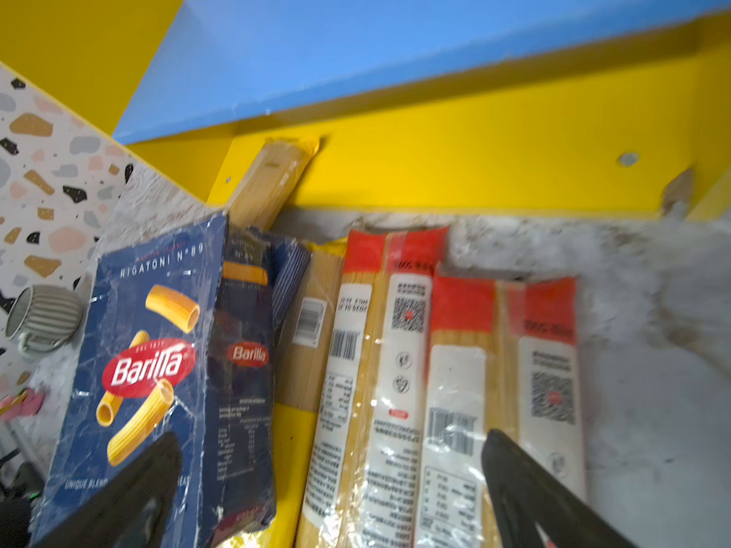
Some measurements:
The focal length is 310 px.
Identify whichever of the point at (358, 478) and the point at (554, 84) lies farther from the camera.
The point at (554, 84), by depth.
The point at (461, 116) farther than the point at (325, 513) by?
Close to 0.083 m.
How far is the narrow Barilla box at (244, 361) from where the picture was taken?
Looks like 0.201 m.
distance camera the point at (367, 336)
About 0.239 m from the camera.
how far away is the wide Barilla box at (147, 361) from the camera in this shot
Roughly 0.204 m.
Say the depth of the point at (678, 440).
Looks like 0.180 m.
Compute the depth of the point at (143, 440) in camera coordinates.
The camera is 0.186 m from the point at (143, 440).
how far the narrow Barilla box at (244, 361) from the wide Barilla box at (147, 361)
Close to 0.073 m.
